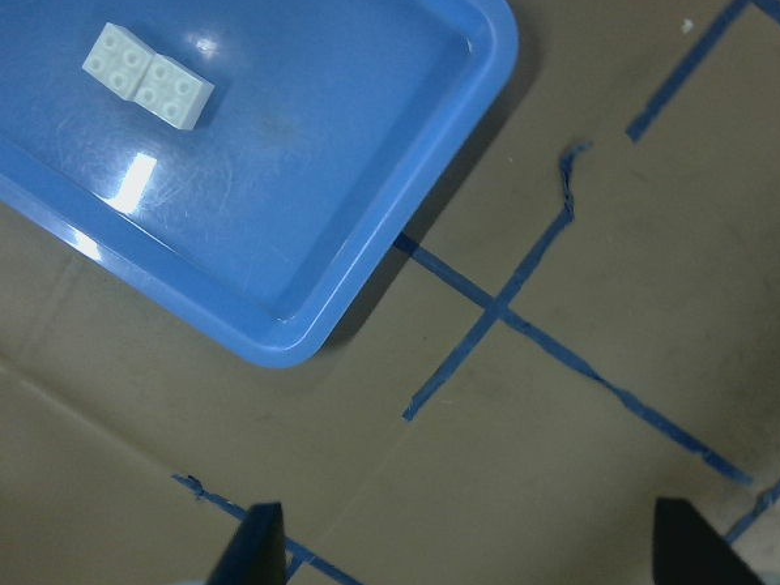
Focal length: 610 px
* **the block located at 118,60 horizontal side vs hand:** left
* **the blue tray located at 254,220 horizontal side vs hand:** left
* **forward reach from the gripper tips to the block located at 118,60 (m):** 0.22
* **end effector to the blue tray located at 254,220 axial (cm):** 25
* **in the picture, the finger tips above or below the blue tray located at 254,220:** below
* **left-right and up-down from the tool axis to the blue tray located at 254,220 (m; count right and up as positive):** -0.12, 0.08
